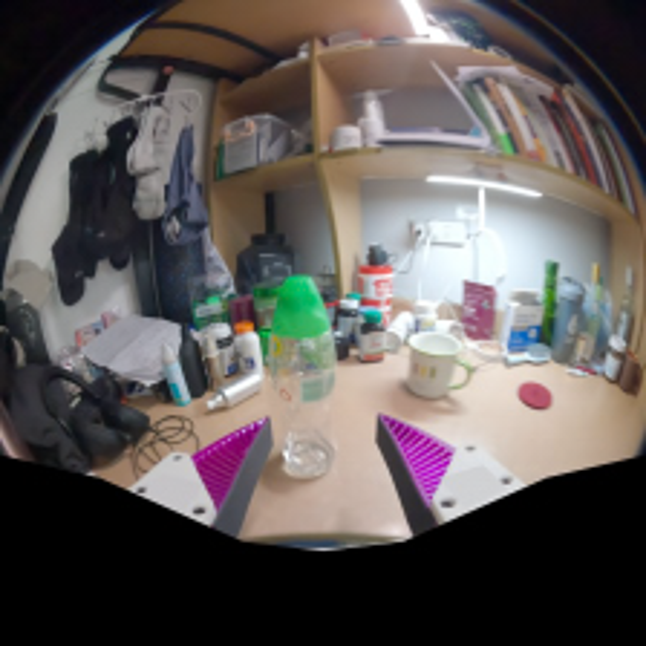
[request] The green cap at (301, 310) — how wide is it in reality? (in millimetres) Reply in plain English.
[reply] The physical width of the green cap at (301, 310) comes out to 41 millimetres.
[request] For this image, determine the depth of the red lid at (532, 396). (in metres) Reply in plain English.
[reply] The red lid at (532, 396) sits 0.340 metres from the camera.
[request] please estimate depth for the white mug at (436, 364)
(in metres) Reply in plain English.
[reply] The distance between the lens and the white mug at (436, 364) is 0.375 metres.
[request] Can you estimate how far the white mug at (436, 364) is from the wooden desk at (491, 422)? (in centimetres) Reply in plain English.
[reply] The white mug at (436, 364) lies at a distance from the wooden desk at (491, 422) of about 14.2 centimetres.
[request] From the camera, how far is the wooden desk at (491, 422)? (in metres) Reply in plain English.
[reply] In this image, the depth of the wooden desk at (491, 422) is roughly 0.313 metres.
